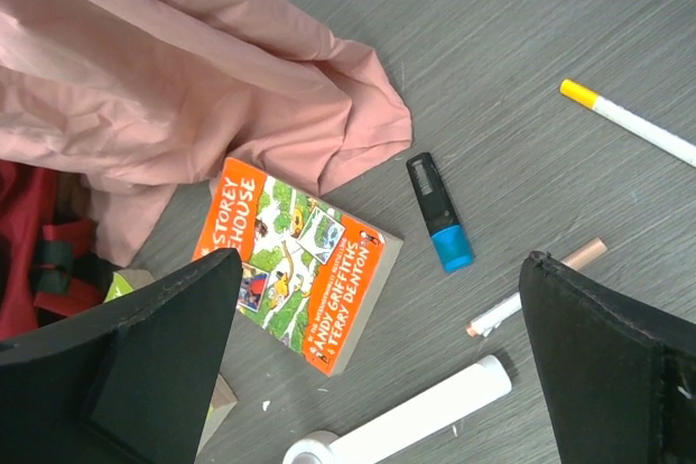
- What does the orange book near <298, 263> measure across? (in centimetres) Round it. Number only.
= 13
- From the camera, how far is the orange book near <298, 263>? (in centimetres) Round it. Number only.
= 44
